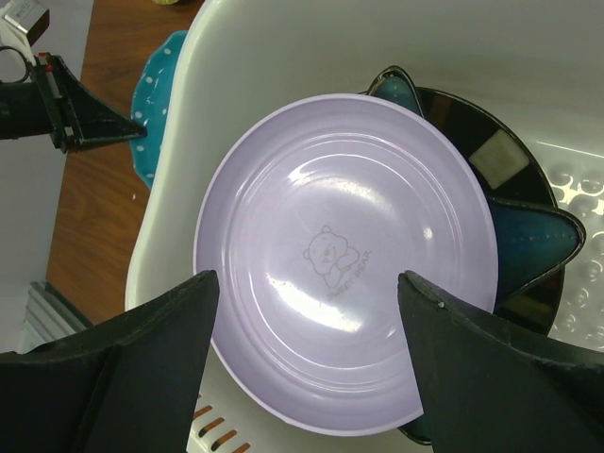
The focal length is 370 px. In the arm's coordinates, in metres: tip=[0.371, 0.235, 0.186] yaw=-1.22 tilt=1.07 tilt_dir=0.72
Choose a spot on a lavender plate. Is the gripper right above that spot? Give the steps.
Lavender plate: at (343, 193)
Spot straight below the gripper: (386, 272)
Error right in the picture ≈ -0.027 m
Error up in the picture ≈ 0.049 m
Picture right, in the arm's axes = (cos(yaw), sin(yaw)) = (cos(-1.22), sin(-1.22)) = (0.344, -0.939)
Picture up, in the arm's axes = (-sin(yaw), cos(yaw)) = (0.939, 0.344)
Move = error right × picture right + error up × picture up = -0.027 × (0.344, -0.939) + 0.049 × (0.939, 0.344) = (0.037, 0.042) m
Goal = tip + move = (0.371, 0.235) + (0.037, 0.042) = (0.408, 0.277) m
Length of the move = √(0.037² + 0.042²) = 0.056 m
Lined up (within 0.02 m)? 0.056 ≥ 0.02, so no
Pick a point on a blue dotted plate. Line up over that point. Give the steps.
Blue dotted plate: at (152, 93)
Spot straight below the gripper: (386, 272)
Error right in the picture ≈ -0.334 m
Error up in the picture ≈ 0.221 m
Picture right, in the arm's axes = (cos(yaw), sin(yaw)) = (cos(-1.22), sin(-1.22)) = (0.344, -0.939)
Picture up, in the arm's axes = (-sin(yaw), cos(yaw)) = (0.939, 0.344)
Move = error right × picture right + error up × picture up = -0.334 × (0.344, -0.939) + 0.221 × (0.939, 0.344) = (0.093, 0.390) m
Goal = tip + move = (0.371, 0.235) + (0.093, 0.390) = (0.464, 0.625) m
Length of the move = √(0.093² + 0.390²) = 0.401 m
Lined up already (within 0.02 m)? 0.401 ≥ 0.02, so no
